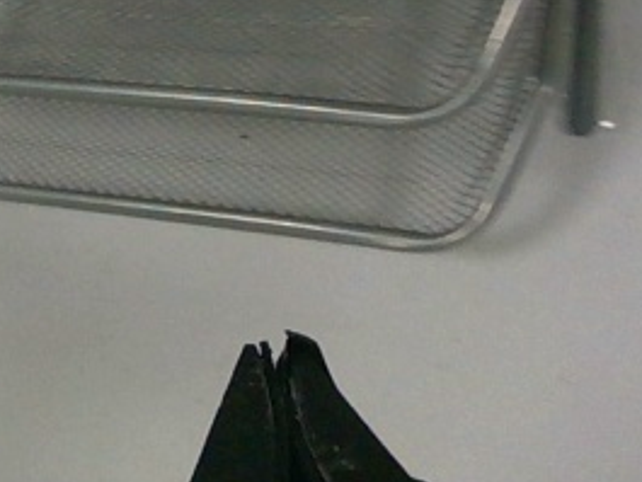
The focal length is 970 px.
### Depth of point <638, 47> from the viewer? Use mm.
Point <638, 47> appears at a camera distance of 384 mm.

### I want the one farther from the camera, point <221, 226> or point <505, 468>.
Between point <221, 226> and point <505, 468>, the more distant from the lens is point <221, 226>.

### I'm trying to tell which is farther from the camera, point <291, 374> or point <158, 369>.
Between point <291, 374> and point <158, 369>, the more distant from the lens is point <158, 369>.

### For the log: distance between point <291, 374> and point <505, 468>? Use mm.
The actual distance between point <291, 374> and point <505, 468> is close to 244 mm.

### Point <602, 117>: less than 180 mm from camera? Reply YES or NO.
NO

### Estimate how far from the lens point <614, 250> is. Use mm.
From the viewpoint of this photo, point <614, 250> is 350 mm away.

